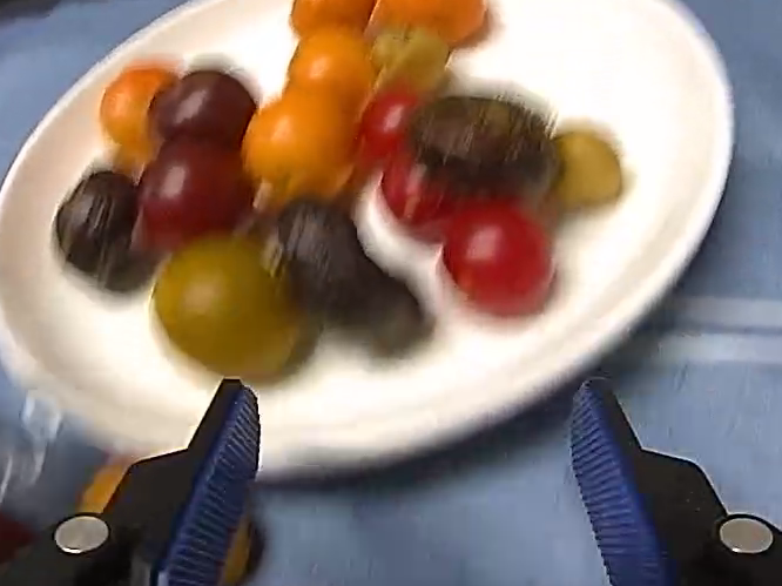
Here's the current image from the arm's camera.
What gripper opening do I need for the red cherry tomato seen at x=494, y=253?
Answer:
Approx. 2.8 cm
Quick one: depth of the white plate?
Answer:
Approx. 27.3 cm
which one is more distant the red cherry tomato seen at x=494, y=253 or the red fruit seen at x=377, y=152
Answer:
The red fruit
